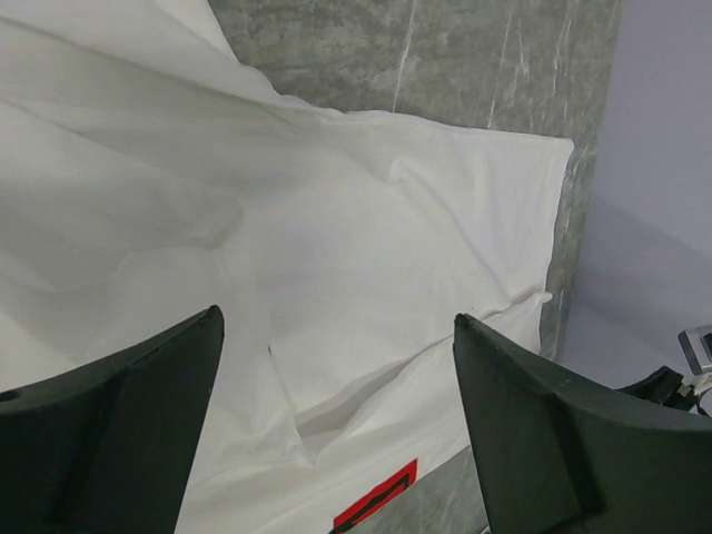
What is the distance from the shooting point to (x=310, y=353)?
28.8 centimetres

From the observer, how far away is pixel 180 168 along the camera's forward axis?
204 millimetres

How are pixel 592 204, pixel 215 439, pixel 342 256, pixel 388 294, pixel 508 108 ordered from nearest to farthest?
pixel 215 439 < pixel 342 256 < pixel 388 294 < pixel 508 108 < pixel 592 204

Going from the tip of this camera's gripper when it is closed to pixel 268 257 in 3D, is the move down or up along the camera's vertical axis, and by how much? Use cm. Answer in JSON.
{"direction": "up", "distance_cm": 2.5}

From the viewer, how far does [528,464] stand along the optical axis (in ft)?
0.28

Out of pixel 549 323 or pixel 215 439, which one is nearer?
pixel 215 439

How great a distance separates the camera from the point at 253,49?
0.698 feet

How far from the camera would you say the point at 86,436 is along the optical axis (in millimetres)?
75

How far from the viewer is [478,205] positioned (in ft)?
1.25

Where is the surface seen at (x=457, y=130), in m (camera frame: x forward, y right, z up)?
(0.337, 0.080, 0.108)

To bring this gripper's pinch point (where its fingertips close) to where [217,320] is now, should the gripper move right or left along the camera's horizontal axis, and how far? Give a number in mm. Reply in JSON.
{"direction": "left", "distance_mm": 40}

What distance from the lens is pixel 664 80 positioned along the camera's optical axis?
0.50 m

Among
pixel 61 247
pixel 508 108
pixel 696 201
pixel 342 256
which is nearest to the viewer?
pixel 61 247

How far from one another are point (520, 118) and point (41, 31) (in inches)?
14.18

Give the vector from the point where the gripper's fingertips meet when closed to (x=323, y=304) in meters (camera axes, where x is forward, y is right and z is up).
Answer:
(0.135, -0.014, -0.005)

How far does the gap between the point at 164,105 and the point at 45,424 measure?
0.16m

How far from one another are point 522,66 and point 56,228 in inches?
14.67

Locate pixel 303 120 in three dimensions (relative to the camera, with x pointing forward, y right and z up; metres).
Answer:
(0.242, -0.029, 0.083)

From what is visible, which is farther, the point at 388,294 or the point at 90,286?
the point at 388,294

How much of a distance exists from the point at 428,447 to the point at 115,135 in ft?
1.22

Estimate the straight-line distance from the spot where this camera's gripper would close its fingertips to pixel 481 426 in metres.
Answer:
0.06

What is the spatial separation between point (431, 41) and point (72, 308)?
0.27 meters

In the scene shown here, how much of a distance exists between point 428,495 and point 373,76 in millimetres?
405

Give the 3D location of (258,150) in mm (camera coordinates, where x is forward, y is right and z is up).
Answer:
(228, -50, 63)

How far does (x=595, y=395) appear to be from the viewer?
0.08m

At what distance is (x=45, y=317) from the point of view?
0.593 feet

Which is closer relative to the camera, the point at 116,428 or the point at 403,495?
the point at 116,428
